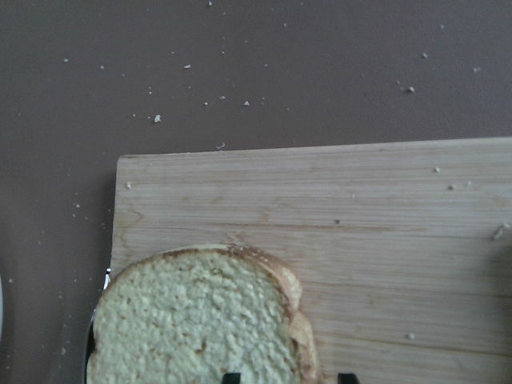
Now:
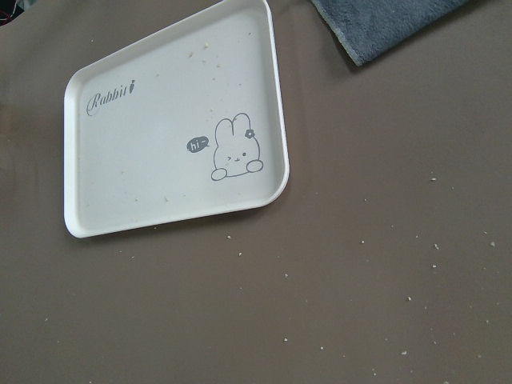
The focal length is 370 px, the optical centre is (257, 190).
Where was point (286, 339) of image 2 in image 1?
[66, 58]
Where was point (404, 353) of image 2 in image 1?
[187, 65]
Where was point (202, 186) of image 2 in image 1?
out of view
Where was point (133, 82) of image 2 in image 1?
out of view
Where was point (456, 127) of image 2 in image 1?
out of view
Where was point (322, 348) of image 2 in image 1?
[102, 65]
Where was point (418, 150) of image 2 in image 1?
out of view
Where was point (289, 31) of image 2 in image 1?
out of view
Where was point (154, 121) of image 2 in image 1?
out of view
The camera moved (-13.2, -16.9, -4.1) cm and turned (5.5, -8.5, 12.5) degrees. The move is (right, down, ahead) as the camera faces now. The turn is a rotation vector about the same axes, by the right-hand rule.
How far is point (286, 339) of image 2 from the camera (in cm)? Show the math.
Same point in image 1: (66, 58)
Lens distortion: small
With the camera's turn undone = (66, 58) rotated by (-5.5, 8.5, -12.5) degrees = (116, 138)
Disparity in y = 138 - 339 = -201 px
Pixels from centre = 138 - 190 = -52 px
Depth = (focal length * move down - pixels from centre * move ahead) / disparity = (370 * (-16.9) - (-52) * (-4.1)) / (-201) = (-6253 - 213.2) / (-201) = -6466.2 / (-201) = 32.2 cm
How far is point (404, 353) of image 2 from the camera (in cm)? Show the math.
Same point in image 1: (187, 65)
Lens distortion: small
With the camera's turn undone = (187, 65) rotated by (-5.5, 8.5, -12.5) degrees = (223, 117)
Disparity in y = 117 - 353 = -236 px
Pixels from centre = 117 - 190 = -73 px
Depth = (focal length * move down - pixels from centre * move ahead) / disparity = (370 * (-16.9) - (-73) * (-4.1)) / (-236) = (-6253 - 299.3) / (-236) = -6552.3 / (-236) = 27.8 cm
